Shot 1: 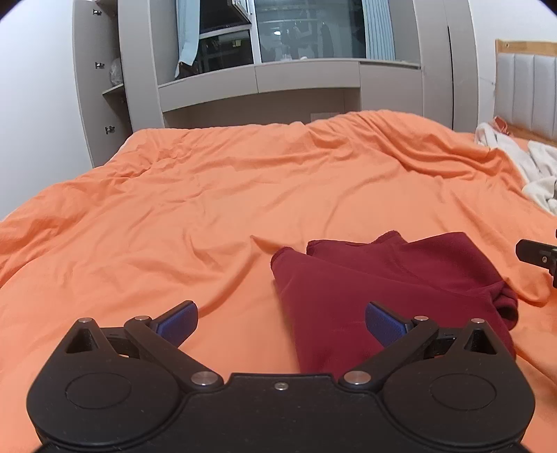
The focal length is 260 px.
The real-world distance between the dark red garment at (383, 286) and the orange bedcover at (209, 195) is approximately 52 cm.
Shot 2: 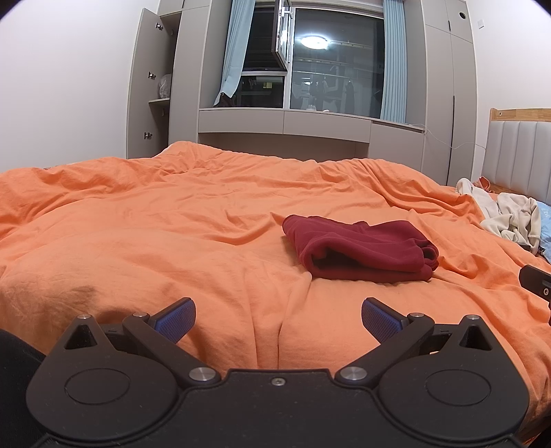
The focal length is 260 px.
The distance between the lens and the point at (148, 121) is 195 cm.
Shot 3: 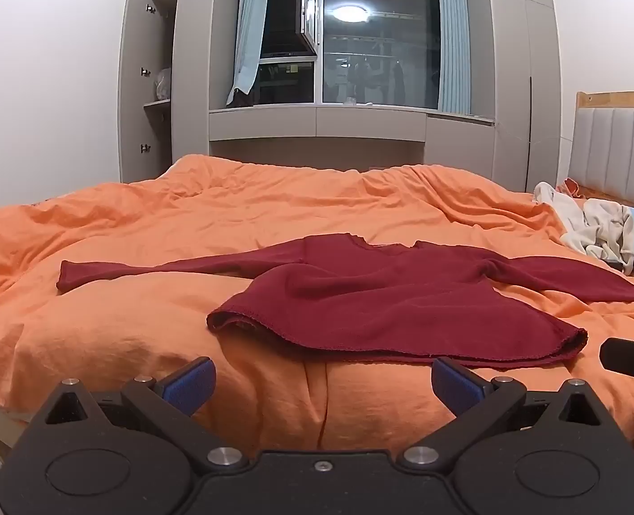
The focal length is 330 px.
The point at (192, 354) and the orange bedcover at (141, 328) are 6 cm apart.
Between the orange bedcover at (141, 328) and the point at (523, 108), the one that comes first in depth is the orange bedcover at (141, 328).
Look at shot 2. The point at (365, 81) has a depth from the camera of 240 cm.
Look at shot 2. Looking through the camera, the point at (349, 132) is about 182 cm away.
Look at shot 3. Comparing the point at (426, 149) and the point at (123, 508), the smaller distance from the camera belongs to the point at (123, 508).
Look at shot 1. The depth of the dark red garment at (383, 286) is 26 cm.
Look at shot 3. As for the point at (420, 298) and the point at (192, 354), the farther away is the point at (420, 298).
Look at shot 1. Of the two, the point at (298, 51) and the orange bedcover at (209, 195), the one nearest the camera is the orange bedcover at (209, 195).
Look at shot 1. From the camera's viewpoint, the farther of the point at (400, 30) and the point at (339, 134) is the point at (400, 30).
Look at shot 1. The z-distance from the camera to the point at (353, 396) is 5 cm.
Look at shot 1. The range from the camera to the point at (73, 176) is 132 cm.
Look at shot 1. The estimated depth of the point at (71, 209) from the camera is 58 cm.
